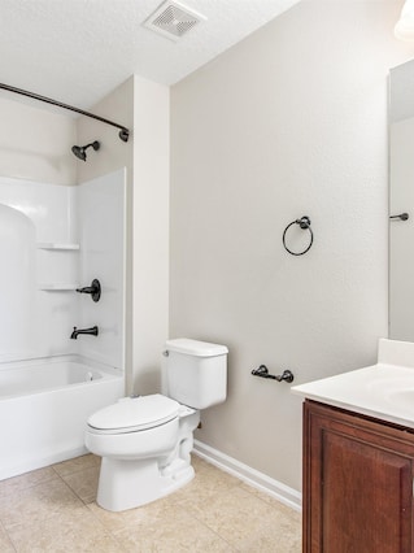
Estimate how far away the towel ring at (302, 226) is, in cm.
188.5
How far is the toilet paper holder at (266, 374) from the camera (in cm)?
202.1
